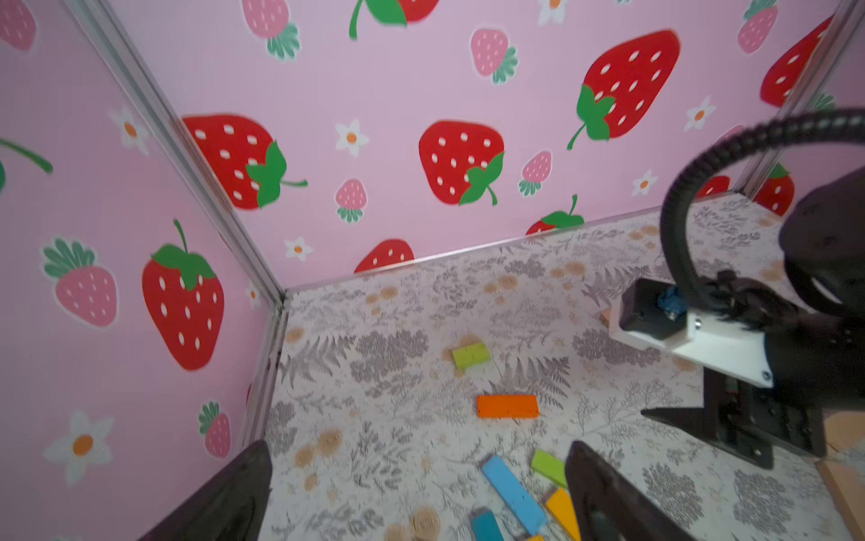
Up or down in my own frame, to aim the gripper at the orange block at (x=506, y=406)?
down
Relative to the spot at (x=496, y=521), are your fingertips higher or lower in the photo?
higher
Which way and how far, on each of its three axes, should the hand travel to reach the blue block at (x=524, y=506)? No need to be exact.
127 mm to the right, 309 mm down, 151 mm forward
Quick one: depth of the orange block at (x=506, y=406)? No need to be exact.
about 452 mm
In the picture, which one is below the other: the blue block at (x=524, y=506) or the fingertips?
the blue block at (x=524, y=506)
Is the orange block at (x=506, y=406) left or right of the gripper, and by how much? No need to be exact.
127 mm to the right
